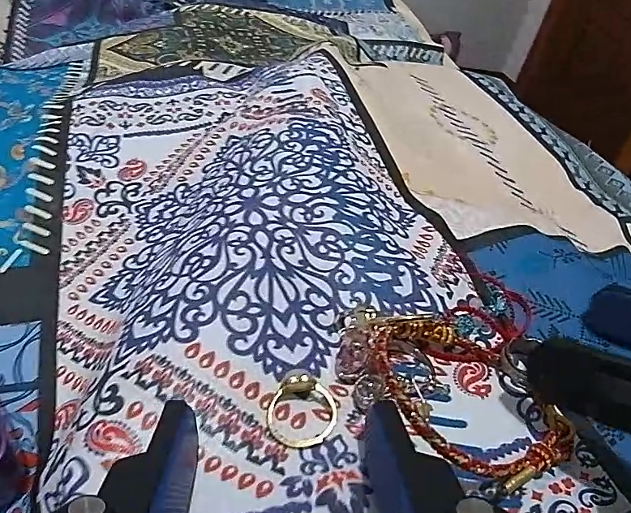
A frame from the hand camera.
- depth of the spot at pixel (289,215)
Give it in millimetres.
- 182 millimetres.
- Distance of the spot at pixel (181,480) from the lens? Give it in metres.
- 0.095 metres.
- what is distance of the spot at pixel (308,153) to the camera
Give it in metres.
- 0.210 metres.
